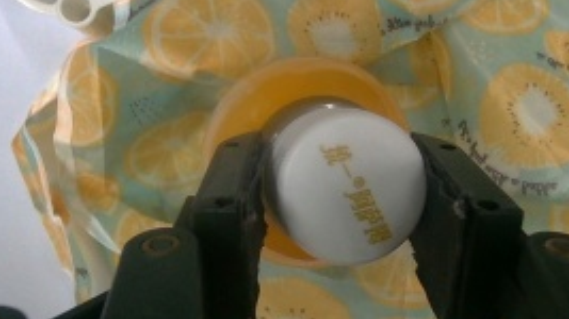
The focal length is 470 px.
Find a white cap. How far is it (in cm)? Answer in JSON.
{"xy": [344, 177], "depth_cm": 9.0}
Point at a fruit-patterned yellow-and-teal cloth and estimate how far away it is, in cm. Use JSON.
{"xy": [510, 26], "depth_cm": 20.8}
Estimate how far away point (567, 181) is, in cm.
19.0
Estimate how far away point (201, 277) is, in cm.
6.4
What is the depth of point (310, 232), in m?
0.089
